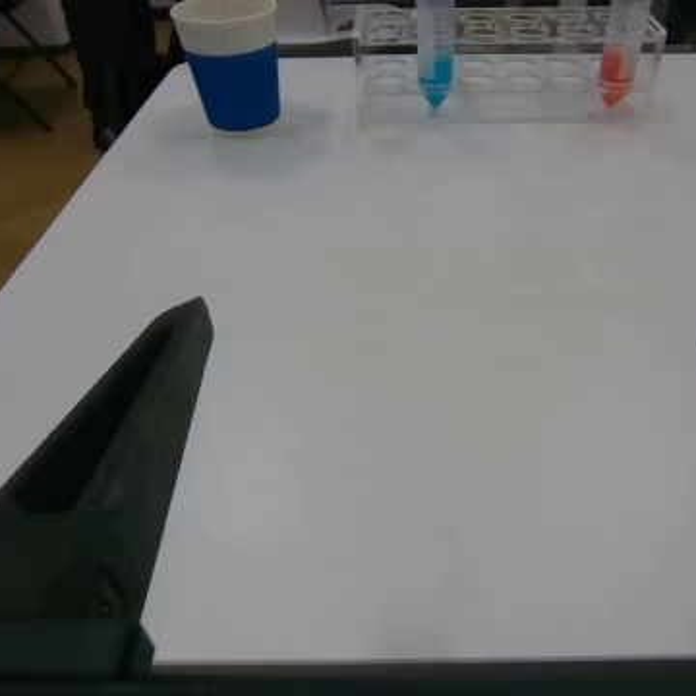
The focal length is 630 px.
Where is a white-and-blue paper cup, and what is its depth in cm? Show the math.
Pixel: (227, 28)
Endpoints: (190, 67), (277, 64)
Size in the image = √((277 - 190)² + (67 - 64)²) = 87 px
True size ≈ 6.4 cm
Distance from the camera = focal length × true size / size in the image = 630 × 6.4 / 87 = 46.3 cm
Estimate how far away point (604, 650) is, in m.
0.213
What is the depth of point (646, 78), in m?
0.527
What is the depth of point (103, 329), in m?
0.339
